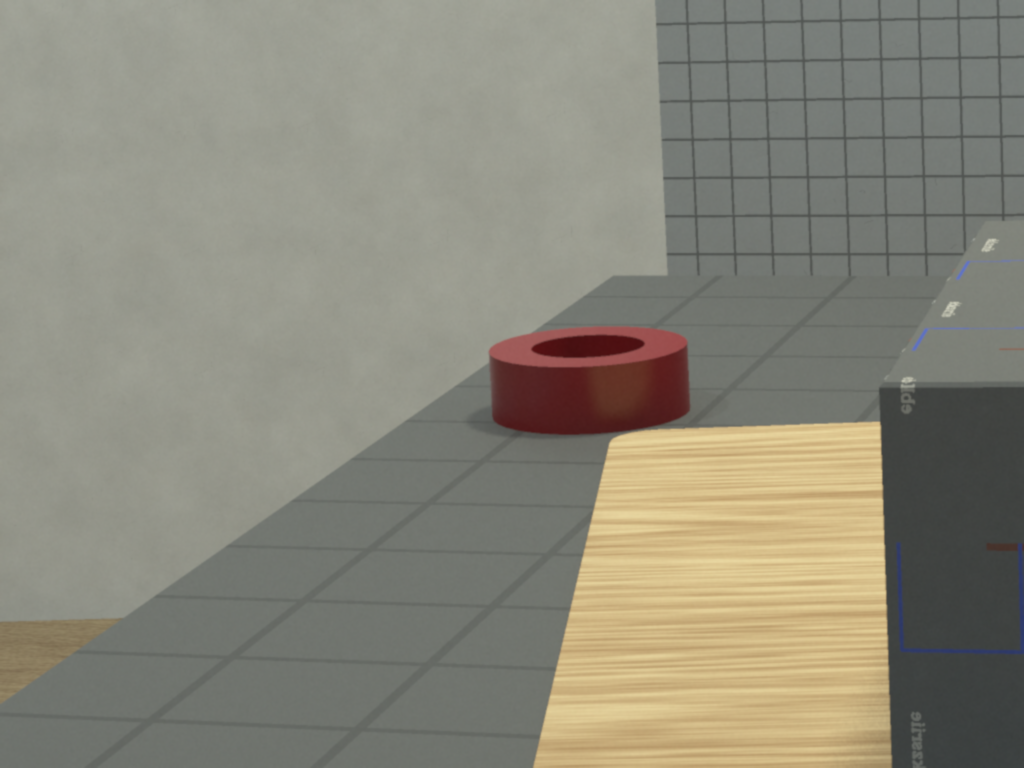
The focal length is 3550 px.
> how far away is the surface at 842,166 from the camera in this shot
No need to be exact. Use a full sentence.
The estimated depth of the surface at 842,166 from the camera is 4 feet.
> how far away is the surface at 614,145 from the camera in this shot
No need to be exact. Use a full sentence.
The estimated depth of the surface at 614,145 from the camera is 10 feet.
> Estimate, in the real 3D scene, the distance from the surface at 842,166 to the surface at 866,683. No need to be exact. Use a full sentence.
Taking depth into account, the surface at 842,166 and the surface at 866,683 are 2 feet apart.
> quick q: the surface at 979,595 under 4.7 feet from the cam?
Yes
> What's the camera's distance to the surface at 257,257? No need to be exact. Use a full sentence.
The depth of the surface at 257,257 is 10 feet.
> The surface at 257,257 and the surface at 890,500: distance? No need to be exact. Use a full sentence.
In the real scene, the surface at 257,257 and the surface at 890,500 are separated by 8 feet, point to point.
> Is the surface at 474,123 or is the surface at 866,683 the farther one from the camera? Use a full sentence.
Comparing how far the surface at 474,123 and the surface at 866,683 are from the camera, the farther is the surface at 474,123.
